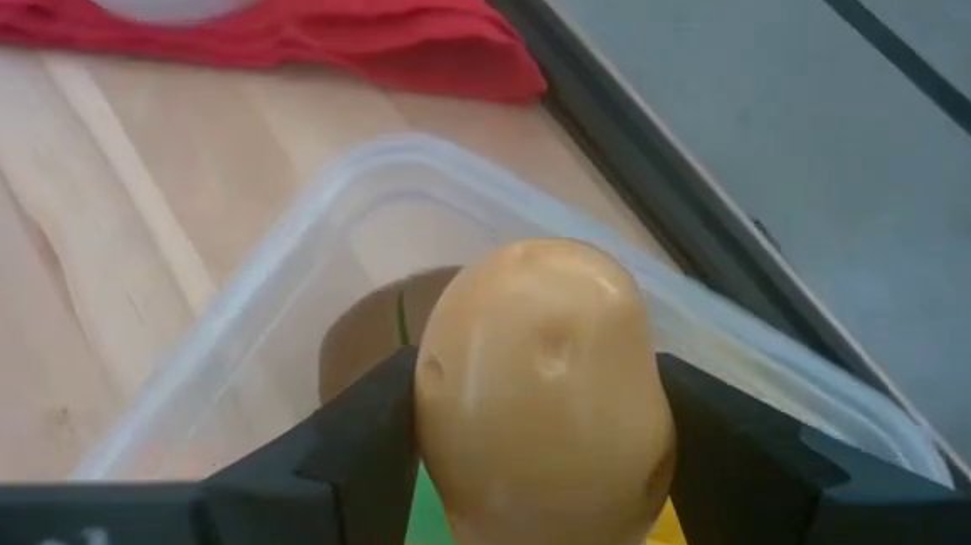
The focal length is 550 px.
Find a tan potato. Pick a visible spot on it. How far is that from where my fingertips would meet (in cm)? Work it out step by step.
Where the fingertips would meet: pixel (536, 386), depth ≈ 10.9 cm
Tan potato: pixel (546, 433), depth ≈ 8.0 cm
Ahead = object depth - fingertip depth = 8.0 - 10.9 = -2.9 cm
Right of the fingertips ≈ -0.1 cm
Down from the fingertips ≈ 0.2 cm
Distance = √(ahead² + right² + down²) = √((-2.9)² + (-0.1)² + 0.2²) = 2.9 cm
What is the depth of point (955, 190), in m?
1.194
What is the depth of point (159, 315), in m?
0.196
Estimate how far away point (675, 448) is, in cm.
9.0
